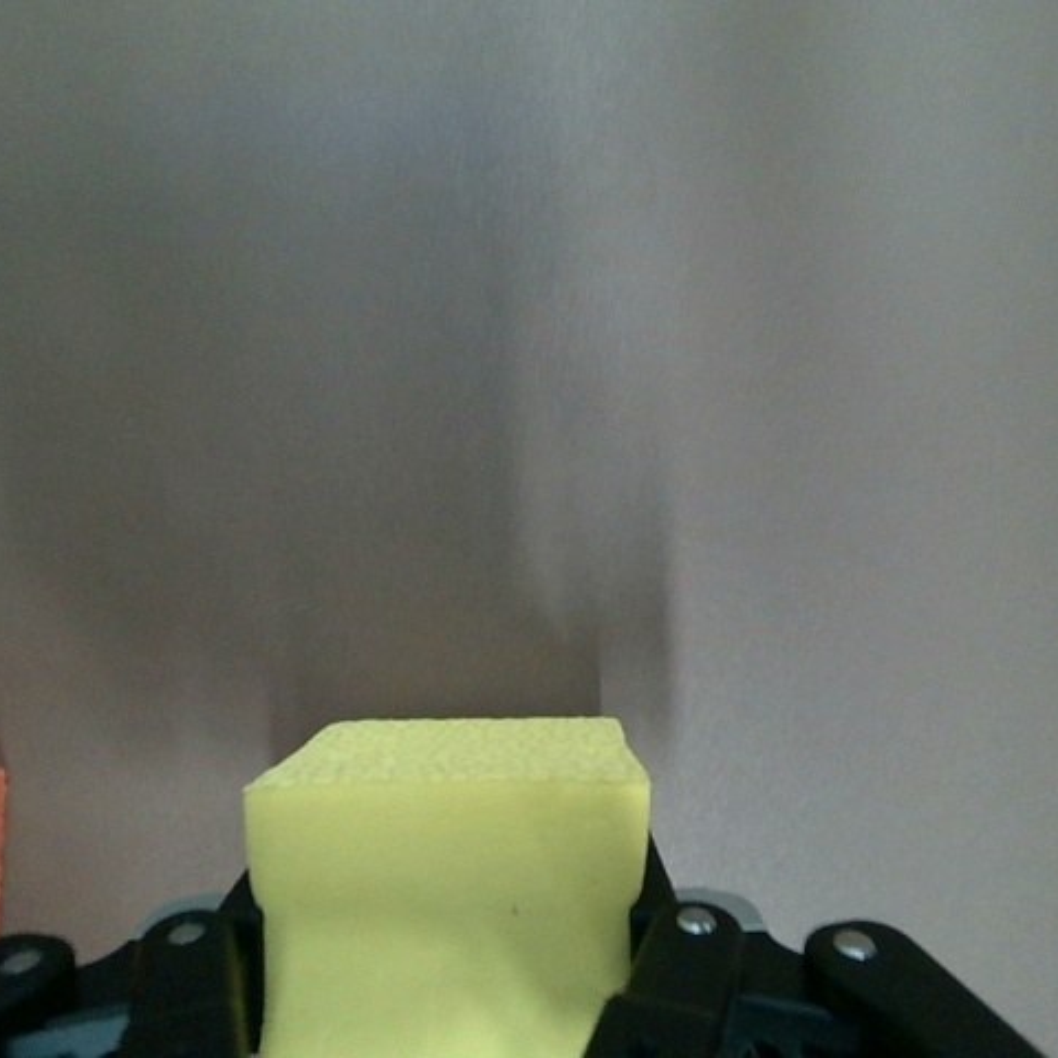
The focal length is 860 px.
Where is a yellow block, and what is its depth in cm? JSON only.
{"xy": [450, 865], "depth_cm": 12.1}
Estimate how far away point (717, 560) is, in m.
0.19
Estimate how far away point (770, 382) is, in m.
0.20
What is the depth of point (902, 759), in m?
0.19
